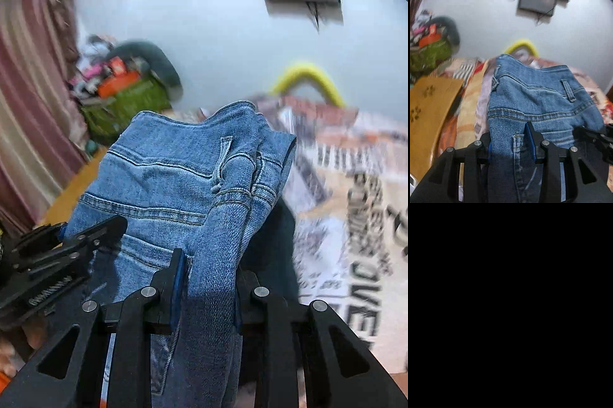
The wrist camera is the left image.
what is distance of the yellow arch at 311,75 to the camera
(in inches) 32.1 inches.
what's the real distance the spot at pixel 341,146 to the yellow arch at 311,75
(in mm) 885 millimetres.
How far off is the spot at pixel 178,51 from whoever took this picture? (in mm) 1031 millimetres.
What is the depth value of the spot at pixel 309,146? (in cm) 33.4 centimetres.
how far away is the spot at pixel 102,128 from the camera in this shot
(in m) 1.315 metres.
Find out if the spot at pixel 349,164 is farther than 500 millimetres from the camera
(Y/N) N.
